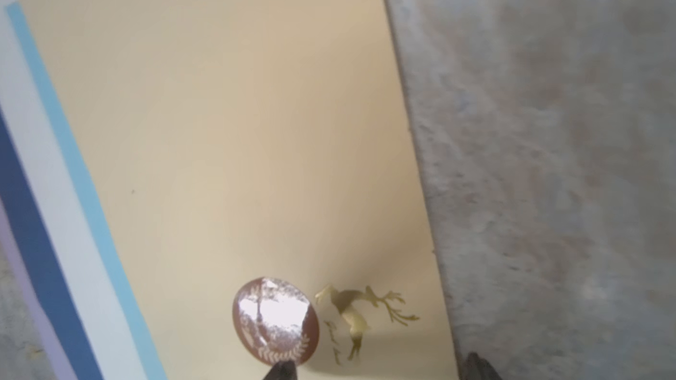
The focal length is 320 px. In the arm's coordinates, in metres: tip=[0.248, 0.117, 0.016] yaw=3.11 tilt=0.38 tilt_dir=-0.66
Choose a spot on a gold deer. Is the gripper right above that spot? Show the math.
Gold deer: pixel (347, 301)
Spot straight below the gripper: (388, 351)
Gap right in the image ≈ -0.013 m
Gap up in the image ≈ 0.015 m
Image right, in the arm's axes = (cos(yaw), sin(yaw)) = (cos(3.11), sin(3.11)) = (-1.000, 0.032)
Image up, in the arm's axes = (-sin(yaw), cos(yaw)) = (-0.032, -1.000)
Move = gap right * image right + gap up * image up = -0.013 * (-1.000, 0.032) + 0.015 * (-0.032, -1.000) = (0.013, -0.015) m
Target = tip + move = (0.248, 0.117) + (0.013, -0.015) = (0.261, 0.102) m
Distance to move = sqrt(0.013^2 + (-0.015)^2) = 0.01985 m
Lined up (within 0.02 m)? 0.01985 < 0.02, so yes
